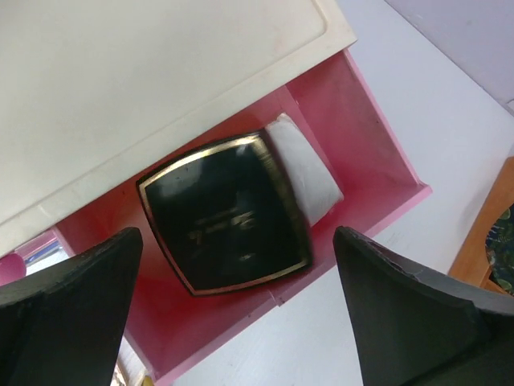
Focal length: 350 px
**Is the arm lined up on the black compact, give or take 0.02m? Return a boolean.**
True

